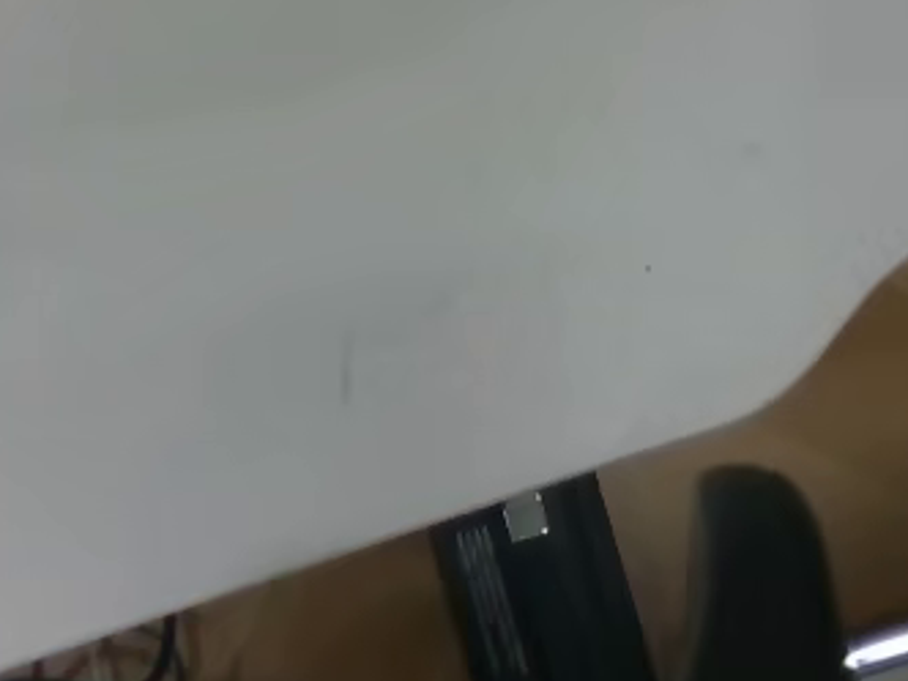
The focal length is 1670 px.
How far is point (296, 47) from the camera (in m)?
0.405
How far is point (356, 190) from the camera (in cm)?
40.1
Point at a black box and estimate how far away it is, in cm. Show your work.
Pixel: (542, 638)
Opposite edges: (468, 676), (641, 625)
Span in pixels = sqrt((641 - 468)**2 + (676 - 625)**2) = 180 px
Actual span ~ 10.9 cm
Depth = focal length * actual span / span in pixels = 1670 * 10.9 / 180 = 101.1 cm
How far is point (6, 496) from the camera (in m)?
0.391
